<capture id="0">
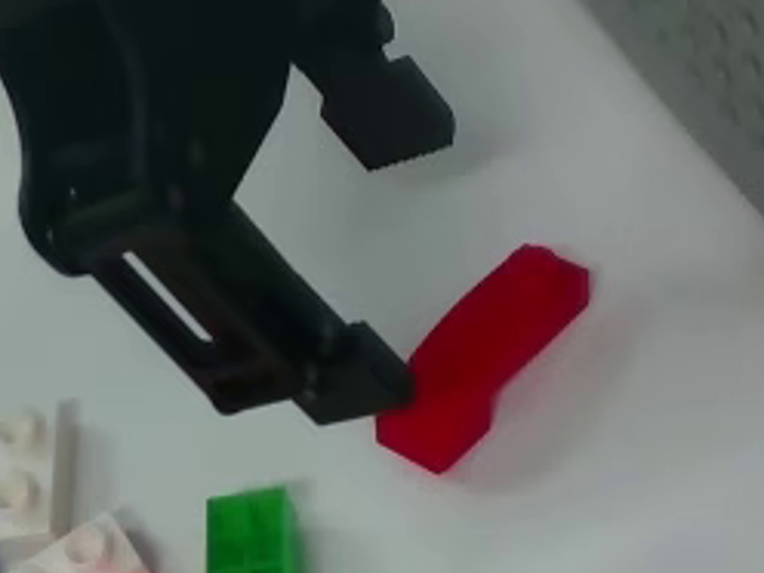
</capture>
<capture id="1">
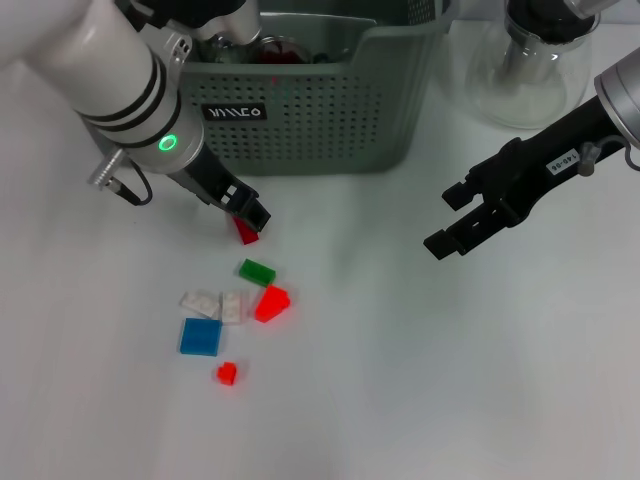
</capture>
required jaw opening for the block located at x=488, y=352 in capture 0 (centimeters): 1.8
